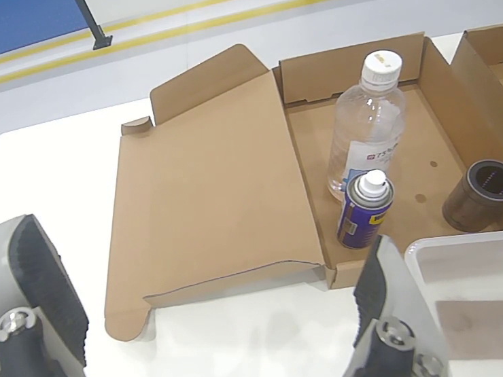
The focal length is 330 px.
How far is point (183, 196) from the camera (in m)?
0.439
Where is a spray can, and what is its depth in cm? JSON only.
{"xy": [368, 191], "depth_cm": 29.7}
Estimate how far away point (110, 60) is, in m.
2.196
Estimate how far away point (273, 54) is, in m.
1.844
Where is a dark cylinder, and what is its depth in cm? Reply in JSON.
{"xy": [489, 186], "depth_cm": 32.9}
